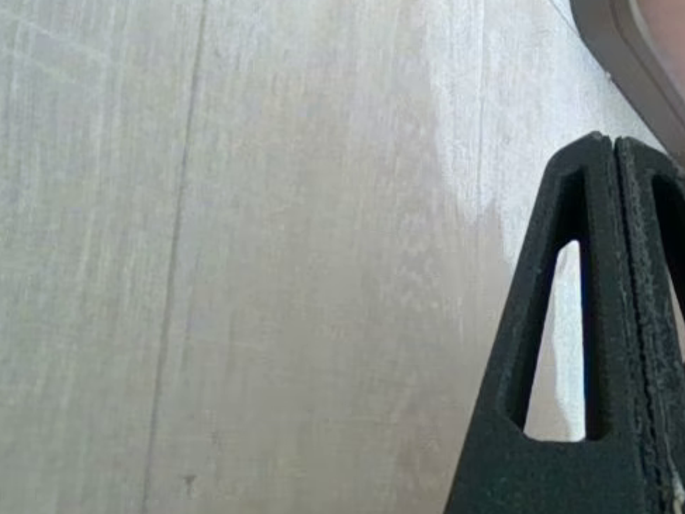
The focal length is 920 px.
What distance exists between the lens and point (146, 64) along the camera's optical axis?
291 millimetres

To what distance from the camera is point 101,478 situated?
0.875 ft

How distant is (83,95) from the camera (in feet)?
0.886

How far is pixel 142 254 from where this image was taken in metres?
0.285

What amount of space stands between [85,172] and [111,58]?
1.40 inches

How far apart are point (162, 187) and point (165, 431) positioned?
2.85 inches

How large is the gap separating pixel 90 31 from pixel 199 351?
100 millimetres

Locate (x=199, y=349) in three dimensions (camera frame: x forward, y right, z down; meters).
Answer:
(0.301, -0.043, 0.028)

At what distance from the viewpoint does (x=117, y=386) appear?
10.78 inches

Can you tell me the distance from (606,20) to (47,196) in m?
0.497

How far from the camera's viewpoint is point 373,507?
0.379 m

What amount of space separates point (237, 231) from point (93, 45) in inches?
3.04

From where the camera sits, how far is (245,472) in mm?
314

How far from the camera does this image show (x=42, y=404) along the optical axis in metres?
0.254

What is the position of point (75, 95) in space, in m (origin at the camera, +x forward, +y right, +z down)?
(0.268, -0.071, -0.045)

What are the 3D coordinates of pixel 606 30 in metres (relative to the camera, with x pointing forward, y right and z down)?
(0.652, 0.195, -0.169)

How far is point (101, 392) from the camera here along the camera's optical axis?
269 millimetres
